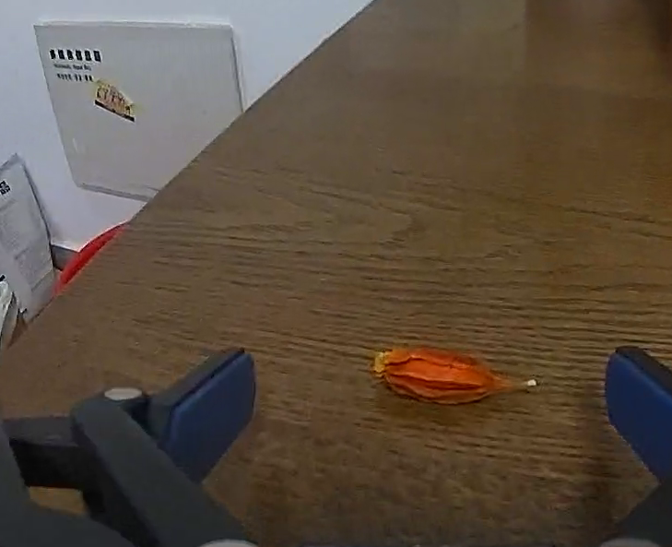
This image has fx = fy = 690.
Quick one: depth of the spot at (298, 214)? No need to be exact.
It's roughly 27 cm from the lens.

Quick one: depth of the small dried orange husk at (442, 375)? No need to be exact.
It's roughly 18 cm from the lens.

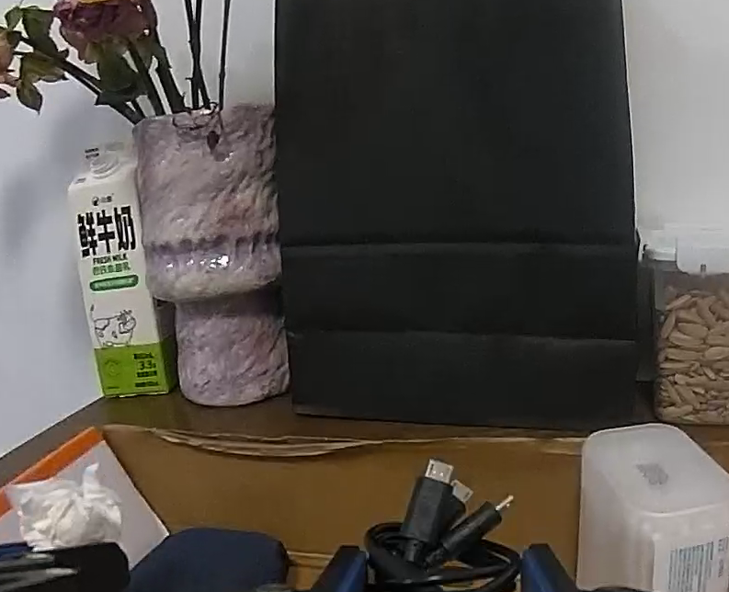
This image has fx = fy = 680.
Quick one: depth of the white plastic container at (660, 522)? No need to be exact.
It's roughly 19 cm from the lens.

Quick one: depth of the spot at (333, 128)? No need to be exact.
It's roughly 49 cm from the lens.

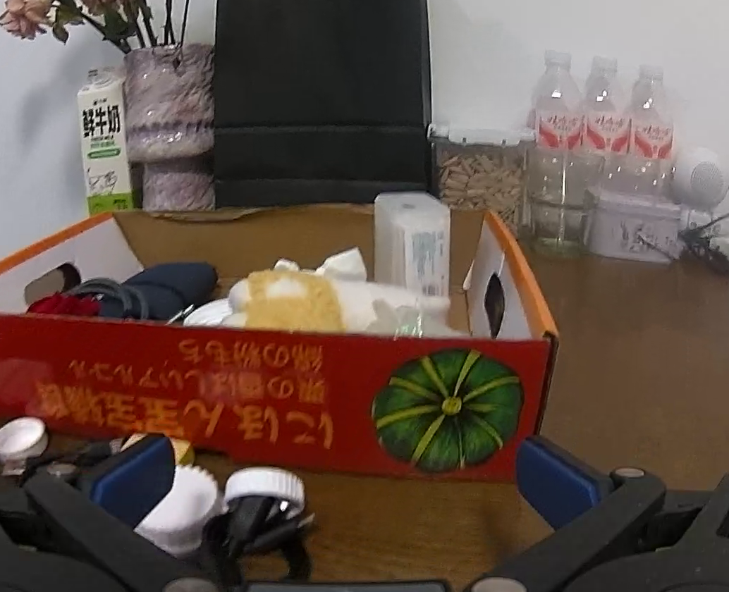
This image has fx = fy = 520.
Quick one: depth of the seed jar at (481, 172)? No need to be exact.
It's roughly 57 cm from the lens.

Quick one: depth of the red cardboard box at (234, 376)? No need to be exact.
It's roughly 21 cm from the lens.

